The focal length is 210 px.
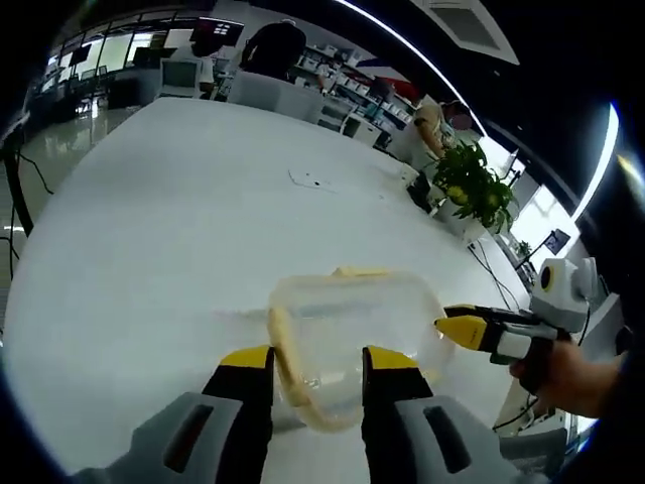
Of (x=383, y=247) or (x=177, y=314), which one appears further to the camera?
(x=383, y=247)

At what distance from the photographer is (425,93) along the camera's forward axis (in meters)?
3.987

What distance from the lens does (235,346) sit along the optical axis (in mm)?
160

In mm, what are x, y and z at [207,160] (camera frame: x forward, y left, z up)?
(320, 199, 158)

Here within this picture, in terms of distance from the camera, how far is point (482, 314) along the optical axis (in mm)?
171

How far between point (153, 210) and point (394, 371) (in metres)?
0.290

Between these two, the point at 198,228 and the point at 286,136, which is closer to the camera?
the point at 198,228

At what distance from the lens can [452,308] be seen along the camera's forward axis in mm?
194

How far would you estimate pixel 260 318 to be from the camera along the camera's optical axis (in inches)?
7.42

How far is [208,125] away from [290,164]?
0.855 ft

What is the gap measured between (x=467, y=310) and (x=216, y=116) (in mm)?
722

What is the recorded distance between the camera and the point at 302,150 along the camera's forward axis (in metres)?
0.526

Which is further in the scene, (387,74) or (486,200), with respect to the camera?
(387,74)

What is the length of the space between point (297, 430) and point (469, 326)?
0.165m

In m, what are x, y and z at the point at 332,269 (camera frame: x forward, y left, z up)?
(0.274, -0.017, -0.026)

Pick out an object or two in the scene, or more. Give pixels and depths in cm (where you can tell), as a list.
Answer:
- white desk (151, 233): 18.6 cm
- clear container (353, 328)

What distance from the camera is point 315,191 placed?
1.311ft

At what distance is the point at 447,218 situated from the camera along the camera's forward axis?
0.674m
